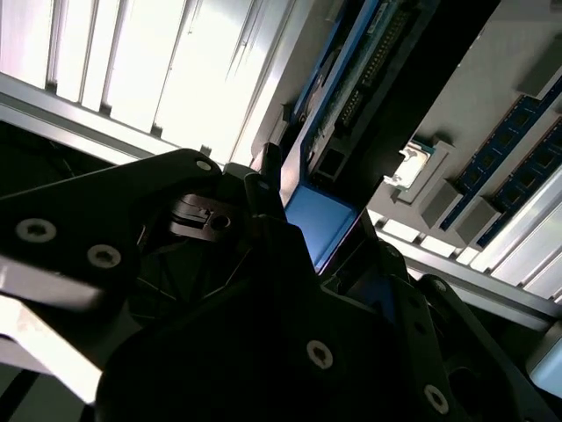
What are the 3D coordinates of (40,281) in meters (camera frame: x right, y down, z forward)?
(-0.042, 0.013, 0.060)

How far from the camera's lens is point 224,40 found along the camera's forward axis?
0.233m

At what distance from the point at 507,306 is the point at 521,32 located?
0.257 m

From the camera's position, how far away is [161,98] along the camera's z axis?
0.831 feet

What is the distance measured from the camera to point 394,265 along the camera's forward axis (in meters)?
0.115

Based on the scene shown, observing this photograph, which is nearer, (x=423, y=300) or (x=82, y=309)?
(x=82, y=309)

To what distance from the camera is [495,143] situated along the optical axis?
0.242 metres

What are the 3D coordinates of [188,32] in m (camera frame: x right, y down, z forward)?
(-0.061, -0.119, 0.231)

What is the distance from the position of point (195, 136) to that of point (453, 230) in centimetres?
22.5

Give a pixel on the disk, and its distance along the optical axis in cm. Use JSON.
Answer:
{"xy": [320, 230], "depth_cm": 11.8}

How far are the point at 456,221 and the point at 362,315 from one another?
20.1 cm

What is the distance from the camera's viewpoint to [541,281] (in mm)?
329

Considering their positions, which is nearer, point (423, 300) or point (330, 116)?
point (423, 300)

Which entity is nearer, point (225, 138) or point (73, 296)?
point (73, 296)

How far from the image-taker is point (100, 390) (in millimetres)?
53

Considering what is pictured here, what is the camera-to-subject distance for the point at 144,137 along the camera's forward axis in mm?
267

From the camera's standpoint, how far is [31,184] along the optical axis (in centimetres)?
120.5

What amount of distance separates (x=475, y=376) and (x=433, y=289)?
0.030 meters
